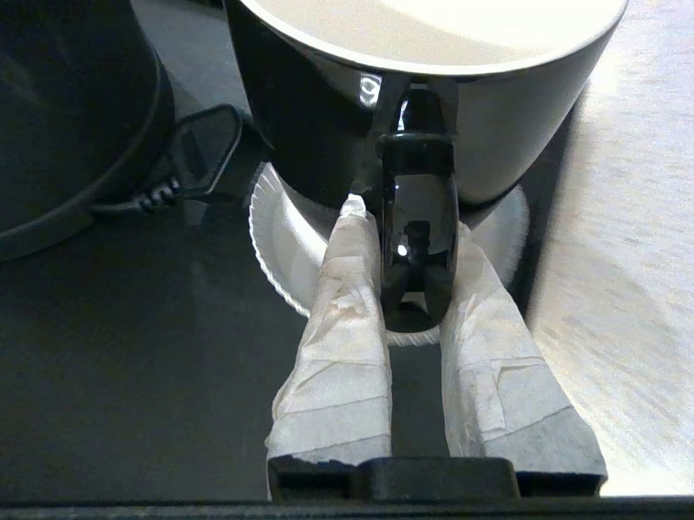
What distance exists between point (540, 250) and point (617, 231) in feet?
0.115

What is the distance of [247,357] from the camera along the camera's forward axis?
0.533 feet

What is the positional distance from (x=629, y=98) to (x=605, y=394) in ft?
0.492

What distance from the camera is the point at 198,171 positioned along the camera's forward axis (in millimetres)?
184

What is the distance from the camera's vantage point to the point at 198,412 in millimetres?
155

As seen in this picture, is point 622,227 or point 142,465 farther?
point 622,227

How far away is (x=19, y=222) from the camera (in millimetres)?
165

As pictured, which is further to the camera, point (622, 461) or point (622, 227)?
point (622, 227)

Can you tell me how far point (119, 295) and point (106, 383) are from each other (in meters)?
0.032

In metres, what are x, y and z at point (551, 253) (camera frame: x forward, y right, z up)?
(0.182, 0.082, 0.003)

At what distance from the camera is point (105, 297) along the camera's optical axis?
17.3 cm

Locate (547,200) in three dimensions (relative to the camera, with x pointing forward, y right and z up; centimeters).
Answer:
(19.3, 8.5, 2.5)

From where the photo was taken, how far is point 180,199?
0.189 meters

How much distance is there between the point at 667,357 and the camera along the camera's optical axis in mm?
161

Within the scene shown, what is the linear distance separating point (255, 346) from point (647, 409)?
0.447 ft

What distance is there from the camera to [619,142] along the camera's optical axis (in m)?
0.208

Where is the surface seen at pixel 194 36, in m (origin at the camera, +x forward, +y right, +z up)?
(0.240, -0.078, 0.114)

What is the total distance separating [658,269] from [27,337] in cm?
23.7

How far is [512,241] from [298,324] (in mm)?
89

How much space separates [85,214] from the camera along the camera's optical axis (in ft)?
0.586
